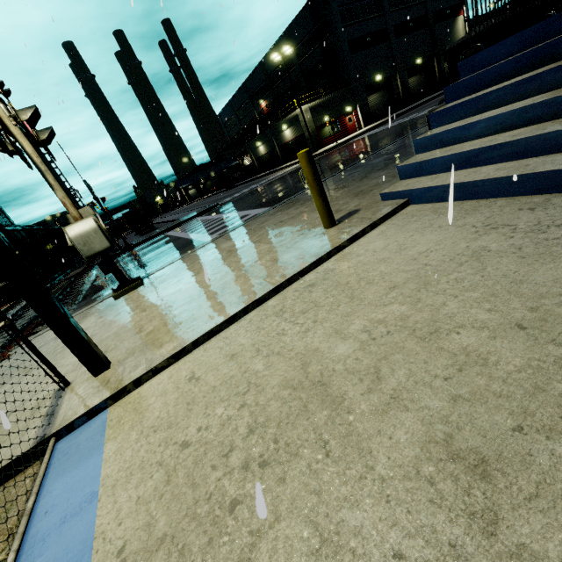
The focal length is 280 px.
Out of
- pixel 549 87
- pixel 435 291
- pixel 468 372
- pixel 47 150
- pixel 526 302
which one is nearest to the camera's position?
pixel 468 372

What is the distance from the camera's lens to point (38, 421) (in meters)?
2.79

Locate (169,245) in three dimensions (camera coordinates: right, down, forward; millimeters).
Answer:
(-5389, -1725, 13633)

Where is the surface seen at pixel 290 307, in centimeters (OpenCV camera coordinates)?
(10, 28, 293)

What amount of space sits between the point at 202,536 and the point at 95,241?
5.93 m

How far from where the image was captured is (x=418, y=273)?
2.51 m

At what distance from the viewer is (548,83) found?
3438 mm

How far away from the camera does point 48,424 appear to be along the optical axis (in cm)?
261

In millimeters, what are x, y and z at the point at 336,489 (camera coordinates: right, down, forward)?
(253, 945, 1273)

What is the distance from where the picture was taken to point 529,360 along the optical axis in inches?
56.1

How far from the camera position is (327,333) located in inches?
90.6

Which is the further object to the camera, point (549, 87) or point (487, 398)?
point (549, 87)

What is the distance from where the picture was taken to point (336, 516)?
1.18 metres

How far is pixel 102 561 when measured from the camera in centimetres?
142

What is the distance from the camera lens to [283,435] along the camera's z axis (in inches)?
64.2

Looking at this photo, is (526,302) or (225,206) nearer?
(526,302)

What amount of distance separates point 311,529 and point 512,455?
87cm

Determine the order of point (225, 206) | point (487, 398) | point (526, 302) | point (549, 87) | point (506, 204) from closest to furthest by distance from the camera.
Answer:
1. point (487, 398)
2. point (526, 302)
3. point (506, 204)
4. point (549, 87)
5. point (225, 206)

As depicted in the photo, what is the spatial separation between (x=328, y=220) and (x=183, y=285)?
9.14 feet

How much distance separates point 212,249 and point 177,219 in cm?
2197

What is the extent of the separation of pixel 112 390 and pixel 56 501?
0.94 meters

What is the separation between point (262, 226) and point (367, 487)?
599 centimetres

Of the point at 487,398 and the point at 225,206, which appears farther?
the point at 225,206
